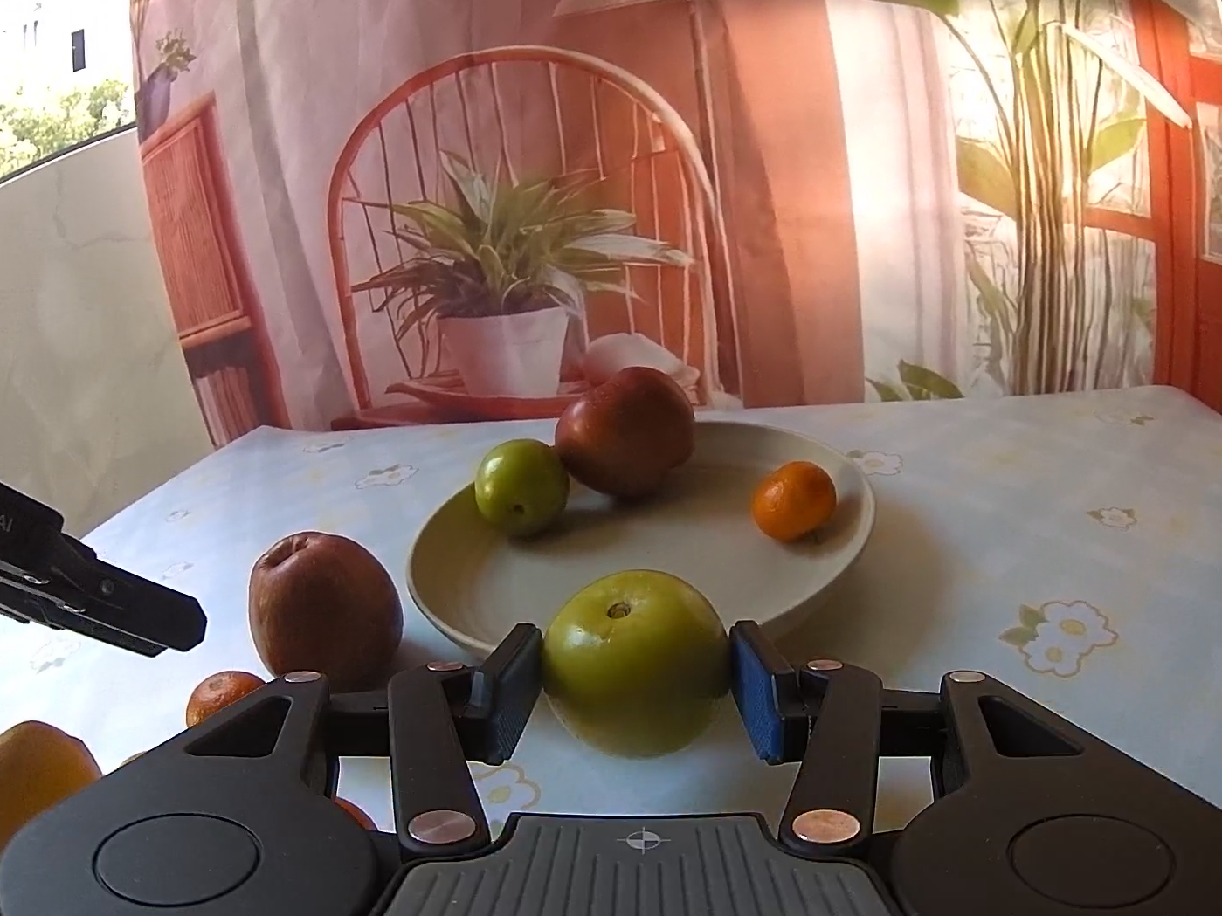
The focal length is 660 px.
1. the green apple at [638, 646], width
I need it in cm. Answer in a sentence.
A grasp on the green apple at [638, 646] requires a jaw opening of about 3.8 cm.
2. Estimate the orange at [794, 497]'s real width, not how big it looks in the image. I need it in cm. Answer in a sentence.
A grasp on the orange at [794, 497] requires a jaw opening of about 3.6 cm.
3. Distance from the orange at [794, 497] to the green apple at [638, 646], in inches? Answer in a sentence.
The distance of the green apple at [638, 646] from the orange at [794, 497] is about 5.9 in.
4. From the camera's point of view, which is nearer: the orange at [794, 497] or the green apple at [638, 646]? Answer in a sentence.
Checking the orange at [794, 497] against the green apple at [638, 646], the one with less depth is the green apple.
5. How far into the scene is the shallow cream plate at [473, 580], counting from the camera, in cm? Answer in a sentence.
The distance from the camera to the shallow cream plate at [473, 580] is 27.8 cm.
